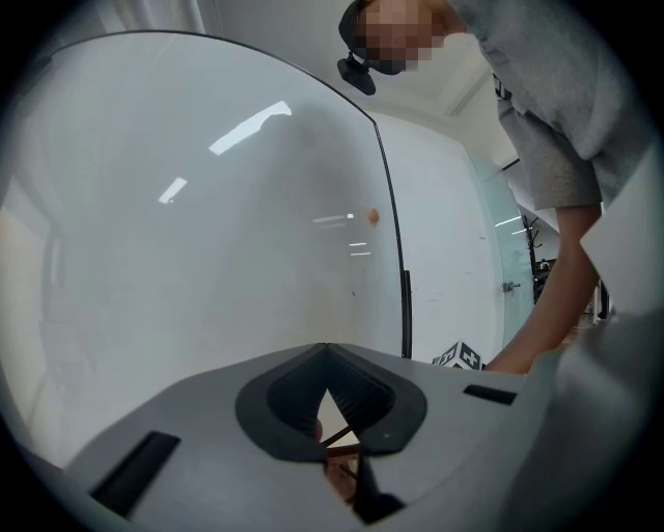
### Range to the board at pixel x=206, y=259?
The distance between the lens and the board at pixel x=206, y=259 is 160mm.

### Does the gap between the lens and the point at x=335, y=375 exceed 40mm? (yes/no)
Yes

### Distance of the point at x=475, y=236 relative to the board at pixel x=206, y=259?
A string stretched from the board at pixel x=206, y=259 to the point at x=475, y=236 would measure 1510mm.

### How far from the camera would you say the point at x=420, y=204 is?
The point at x=420, y=204 lies at roughly 886mm from the camera.

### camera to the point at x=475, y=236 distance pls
From where the picture was taken, the point at x=475, y=236 is about 950mm away.

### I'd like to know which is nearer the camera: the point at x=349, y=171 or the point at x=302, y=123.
Looking at the point at x=349, y=171 and the point at x=302, y=123, what sits nearer the lens is the point at x=302, y=123.

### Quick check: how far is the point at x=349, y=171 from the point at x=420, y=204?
The distance of the point at x=349, y=171 from the point at x=420, y=204 is about 778mm.

